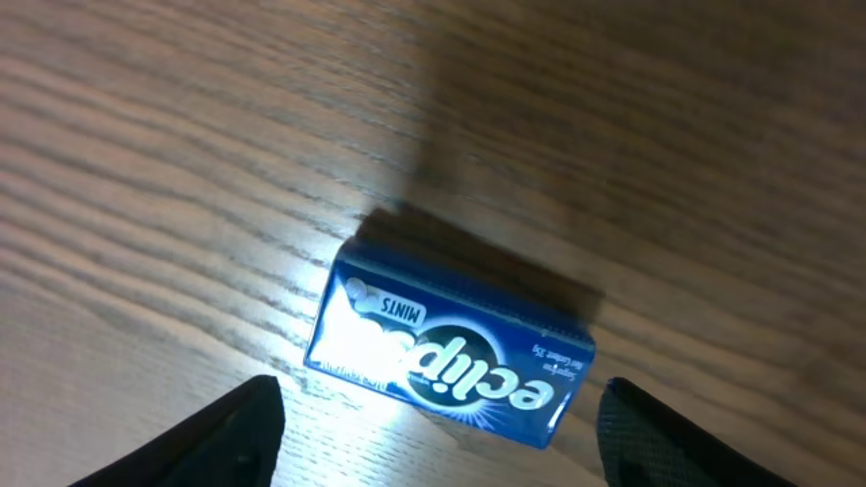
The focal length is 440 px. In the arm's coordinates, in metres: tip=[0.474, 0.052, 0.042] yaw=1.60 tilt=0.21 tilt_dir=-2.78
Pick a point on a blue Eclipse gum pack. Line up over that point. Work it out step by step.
Blue Eclipse gum pack: at (428, 337)
Spot straight below the gripper: (440, 340)
Error right in the image ≈ -0.003 m
Error up in the image ≈ 0.000 m
Image right, in the arm's axes = (cos(yaw), sin(yaw)) = (cos(1.60), sin(1.60)) = (-0.029, 1.000)
Image up, in the arm's axes = (-sin(yaw), cos(yaw)) = (-1.000, -0.029)
Move = error right × image right + error up × image up = -0.003 × (-0.029, 1.000) + 0.000 × (-1.000, -0.029) = (0.000, -0.003) m
Goal = tip + move = (0.474, 0.052) + (0.000, -0.003) = (0.474, 0.049) m
Length of the move = √(0.000² + (-0.003)²) = 0.003 m
Already lined up (within 0.02 m)? 0.003 < 0.02, so yes
